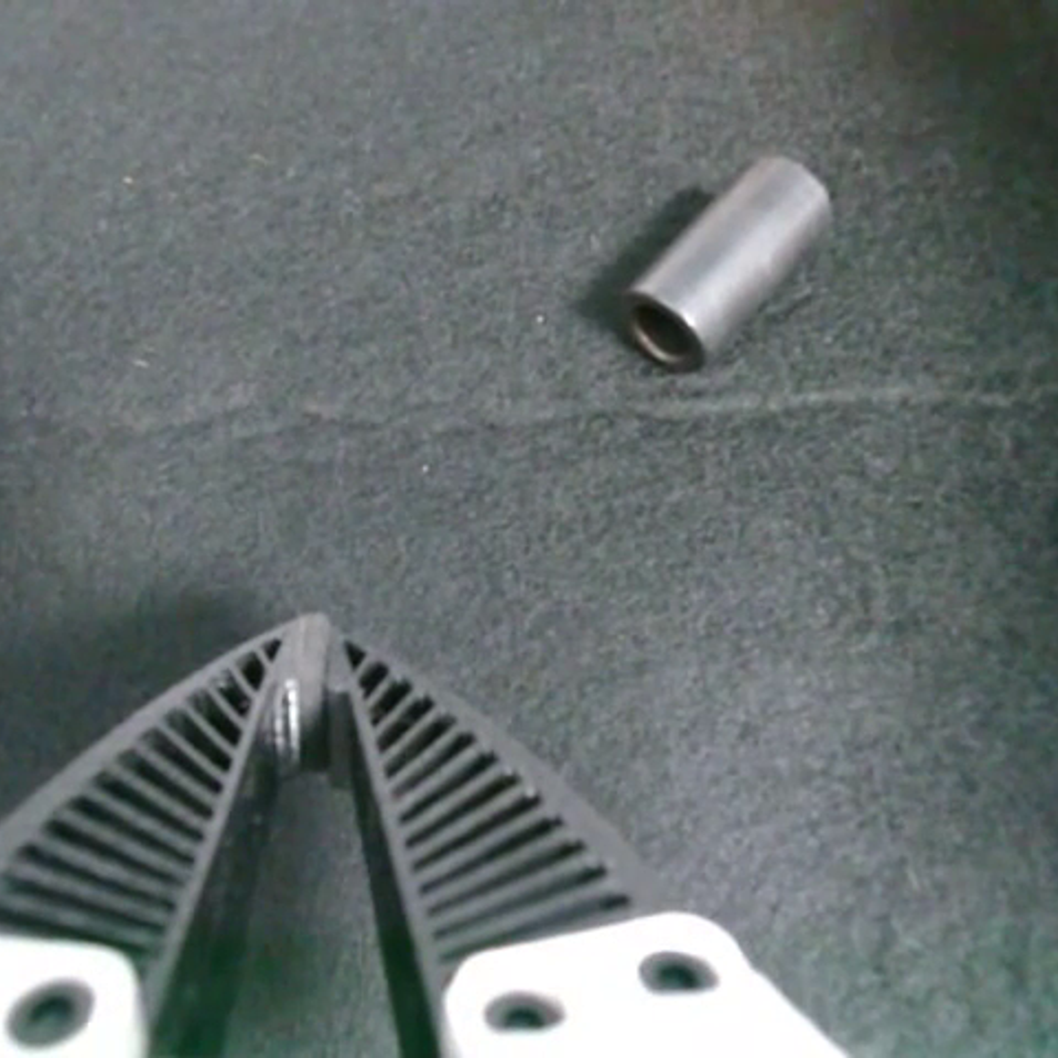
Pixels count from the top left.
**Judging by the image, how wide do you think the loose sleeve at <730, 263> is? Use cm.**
To fit around the loose sleeve at <730, 263>, the fingers should spread 1.8 cm.

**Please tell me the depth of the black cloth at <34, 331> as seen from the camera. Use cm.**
The depth of the black cloth at <34, 331> is 18.4 cm.

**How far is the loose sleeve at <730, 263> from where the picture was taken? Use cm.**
The loose sleeve at <730, 263> appears at a camera distance of 16.6 cm.

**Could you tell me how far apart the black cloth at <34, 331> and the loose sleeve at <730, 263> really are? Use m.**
The direct distance between the black cloth at <34, 331> and the loose sleeve at <730, 263> works out to 0.123 m.

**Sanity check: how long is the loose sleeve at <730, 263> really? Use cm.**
The true length of the loose sleeve at <730, 263>, not its pixel size, is 4.0 cm.

